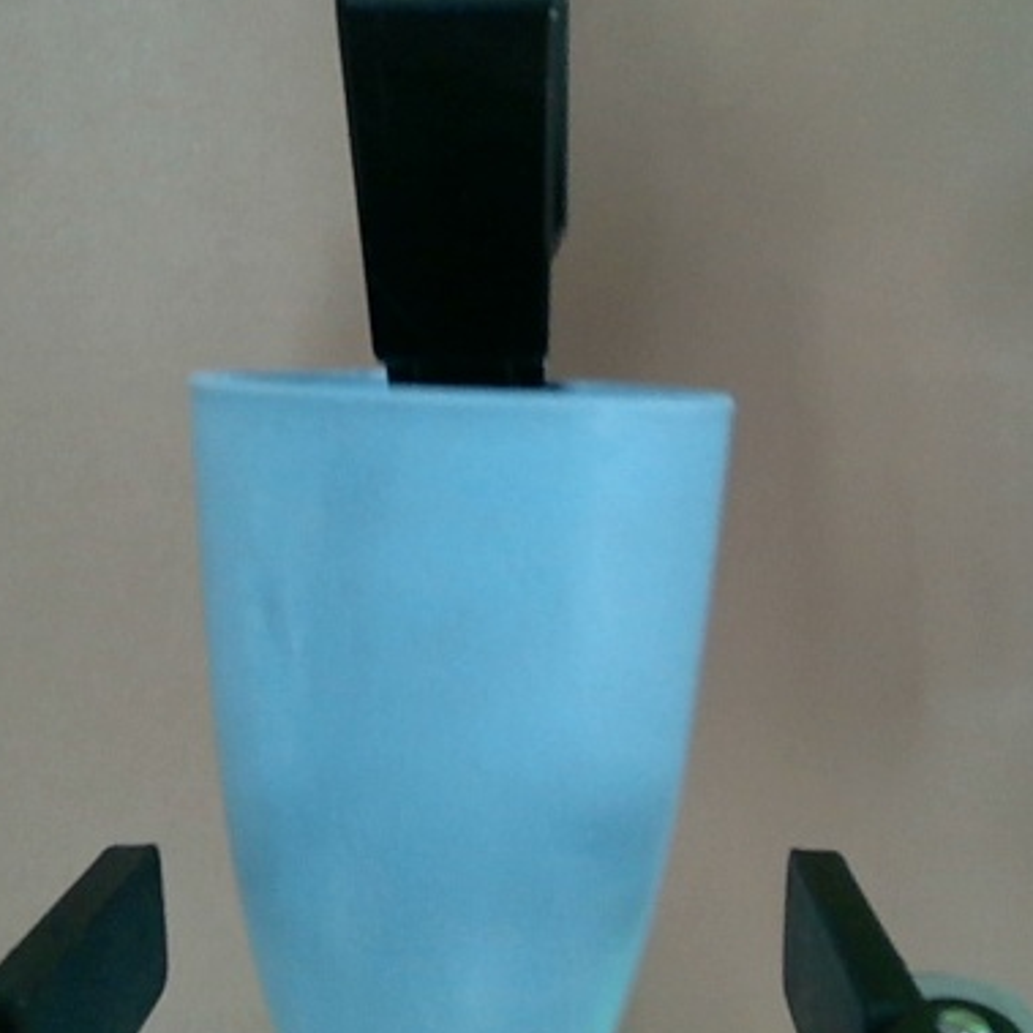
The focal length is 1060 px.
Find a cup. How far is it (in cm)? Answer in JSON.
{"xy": [461, 576], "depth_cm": 13.9}
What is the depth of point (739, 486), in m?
0.517
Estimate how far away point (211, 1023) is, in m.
0.454
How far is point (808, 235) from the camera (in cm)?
53.1
